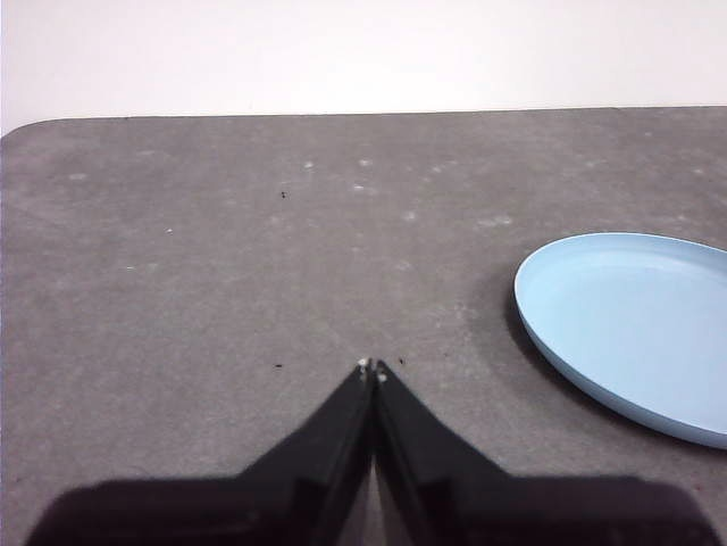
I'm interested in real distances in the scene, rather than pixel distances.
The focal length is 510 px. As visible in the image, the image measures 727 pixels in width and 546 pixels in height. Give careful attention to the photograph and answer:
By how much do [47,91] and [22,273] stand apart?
16.99 inches

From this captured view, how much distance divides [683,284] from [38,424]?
42.0 centimetres

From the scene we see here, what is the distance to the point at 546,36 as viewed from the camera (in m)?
0.743

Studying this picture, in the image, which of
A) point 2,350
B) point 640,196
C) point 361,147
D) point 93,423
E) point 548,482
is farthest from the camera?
point 361,147

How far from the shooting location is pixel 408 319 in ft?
1.137

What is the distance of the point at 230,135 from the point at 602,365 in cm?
53.4

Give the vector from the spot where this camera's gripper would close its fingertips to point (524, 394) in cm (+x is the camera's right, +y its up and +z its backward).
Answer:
(8.6, -4.1, -15.9)

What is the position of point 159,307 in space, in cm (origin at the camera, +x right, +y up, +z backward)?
(-14.4, -2.3, -35.2)

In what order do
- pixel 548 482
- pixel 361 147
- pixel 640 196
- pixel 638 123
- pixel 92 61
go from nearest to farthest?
pixel 548 482
pixel 640 196
pixel 361 147
pixel 92 61
pixel 638 123

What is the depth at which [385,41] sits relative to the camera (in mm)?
719

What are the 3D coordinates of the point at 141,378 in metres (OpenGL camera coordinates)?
(-0.131, -0.059, -0.295)

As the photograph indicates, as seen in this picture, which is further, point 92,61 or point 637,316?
point 92,61

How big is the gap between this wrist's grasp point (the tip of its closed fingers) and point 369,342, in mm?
193

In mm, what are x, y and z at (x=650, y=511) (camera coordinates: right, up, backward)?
(28, -24, -53)

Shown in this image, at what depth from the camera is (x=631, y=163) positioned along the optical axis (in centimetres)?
60.8

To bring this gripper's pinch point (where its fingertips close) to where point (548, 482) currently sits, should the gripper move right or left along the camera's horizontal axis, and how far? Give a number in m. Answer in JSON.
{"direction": "right", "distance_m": 0.019}

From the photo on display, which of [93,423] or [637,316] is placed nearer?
[93,423]

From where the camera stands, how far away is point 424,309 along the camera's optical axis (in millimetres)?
356

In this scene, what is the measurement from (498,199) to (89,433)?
1.317 ft

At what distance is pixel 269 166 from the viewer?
579mm

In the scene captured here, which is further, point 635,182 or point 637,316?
point 635,182

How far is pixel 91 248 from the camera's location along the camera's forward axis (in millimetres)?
417

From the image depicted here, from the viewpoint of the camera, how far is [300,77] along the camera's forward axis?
730mm

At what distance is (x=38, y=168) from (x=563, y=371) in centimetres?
56.6

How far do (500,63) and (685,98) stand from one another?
32.0 centimetres

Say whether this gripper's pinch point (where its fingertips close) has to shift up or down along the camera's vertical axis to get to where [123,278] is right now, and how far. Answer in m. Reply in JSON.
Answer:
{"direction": "up", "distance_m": 0.024}

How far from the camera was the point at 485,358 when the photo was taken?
31.5cm
